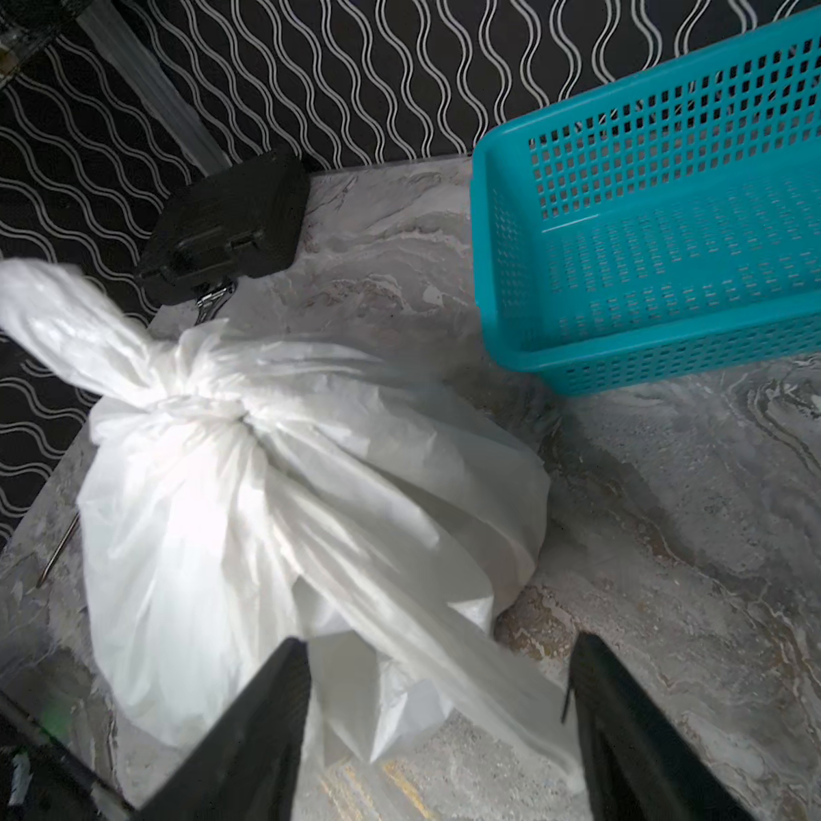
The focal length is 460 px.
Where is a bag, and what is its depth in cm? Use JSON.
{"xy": [302, 497], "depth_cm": 15.4}
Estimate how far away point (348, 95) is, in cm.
63.5
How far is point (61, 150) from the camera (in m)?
0.64
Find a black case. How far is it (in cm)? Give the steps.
Location: (228, 224)
Edge pixels: (140, 260), (306, 199)
Span in the image = √((306 - 140)² + (260 - 199)²) = 177 px
Real span ≈ 25.2 cm
Distance from the camera = focal length × real span / span in the image = 460 × 25.2 / 177 = 65.5 cm
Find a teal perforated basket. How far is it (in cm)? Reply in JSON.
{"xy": [817, 186], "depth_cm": 41.0}
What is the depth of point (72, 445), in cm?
61.4
